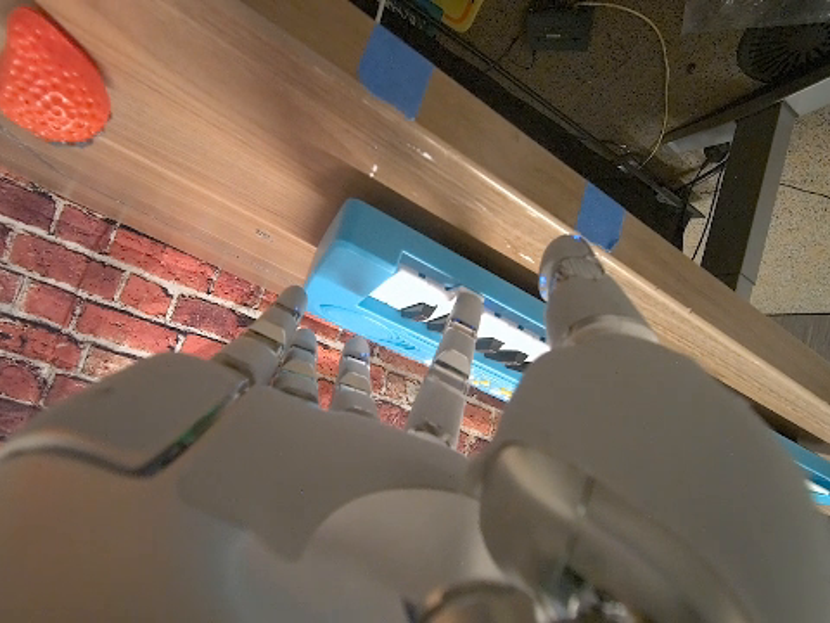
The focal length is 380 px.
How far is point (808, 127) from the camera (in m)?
1.04
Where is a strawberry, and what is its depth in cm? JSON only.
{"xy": [47, 80], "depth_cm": 15.3}
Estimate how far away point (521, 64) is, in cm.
117.5
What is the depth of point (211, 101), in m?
0.17
